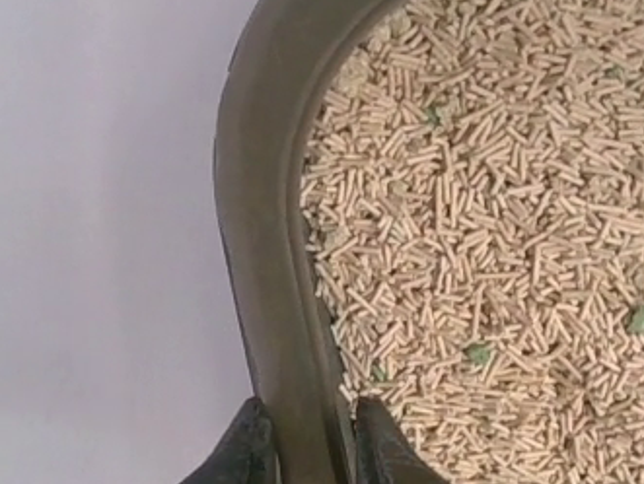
What distance is the spot at pixel (528,327) from the camera at in millimetres?
=> 176 millimetres
What distance is the spot at pixel (201,195) from the camera at in millimetres?
=> 242 millimetres
In the actual world, the spot at pixel (372,438) is how far from the spot at pixel (197,208) in millimetres?
=> 142 millimetres
Between the spot at pixel (477,201) and the spot at pixel (528,327), how far is it in millimetres?
=> 32 millimetres
The spot at pixel (477,201) closer than the spot at pixel (197,208)? (Y/N)
=> Y
